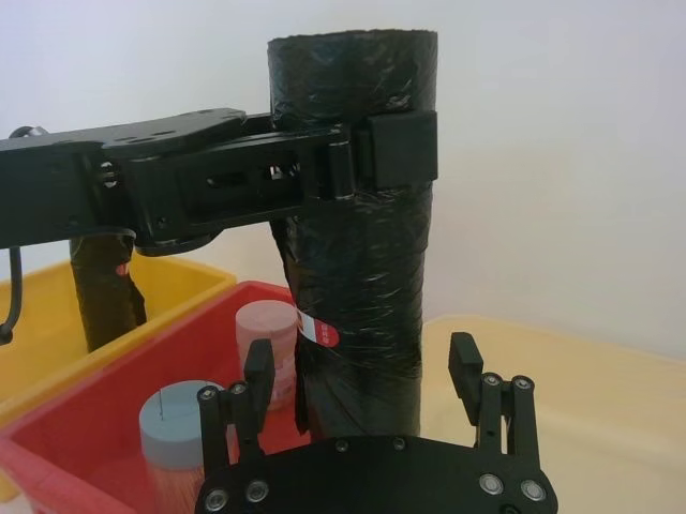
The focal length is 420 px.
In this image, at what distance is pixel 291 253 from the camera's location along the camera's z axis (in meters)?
0.136

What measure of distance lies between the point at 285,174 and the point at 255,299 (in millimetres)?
319

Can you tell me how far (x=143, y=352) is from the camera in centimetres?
30.4

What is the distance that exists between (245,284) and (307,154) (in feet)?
1.083

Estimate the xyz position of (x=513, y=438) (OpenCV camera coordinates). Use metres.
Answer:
(0.054, 0.058, 0.134)

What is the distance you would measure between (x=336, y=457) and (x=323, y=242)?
5.9cm

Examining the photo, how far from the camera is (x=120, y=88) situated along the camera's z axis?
527mm

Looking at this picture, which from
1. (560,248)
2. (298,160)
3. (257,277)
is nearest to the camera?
(298,160)

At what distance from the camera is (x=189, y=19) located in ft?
1.471

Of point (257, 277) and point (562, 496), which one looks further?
point (257, 277)

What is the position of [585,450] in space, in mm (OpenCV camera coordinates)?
(193, 155, 333)

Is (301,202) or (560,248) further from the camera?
(560,248)

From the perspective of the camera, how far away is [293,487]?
0.335ft

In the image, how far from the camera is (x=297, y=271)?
137mm

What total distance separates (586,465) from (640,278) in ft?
0.529

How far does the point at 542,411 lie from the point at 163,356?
319mm

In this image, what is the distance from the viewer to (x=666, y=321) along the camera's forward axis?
362 millimetres

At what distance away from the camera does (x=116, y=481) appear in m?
0.279

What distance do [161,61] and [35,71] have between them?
237 mm

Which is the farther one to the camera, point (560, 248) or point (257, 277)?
point (257, 277)

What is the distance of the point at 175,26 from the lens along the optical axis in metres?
0.460

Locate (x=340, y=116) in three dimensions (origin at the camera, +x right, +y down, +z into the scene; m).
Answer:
(-0.001, -0.037, 0.109)

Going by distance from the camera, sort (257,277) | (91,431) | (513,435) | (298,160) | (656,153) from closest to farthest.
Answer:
(298,160) → (513,435) → (91,431) → (656,153) → (257,277)
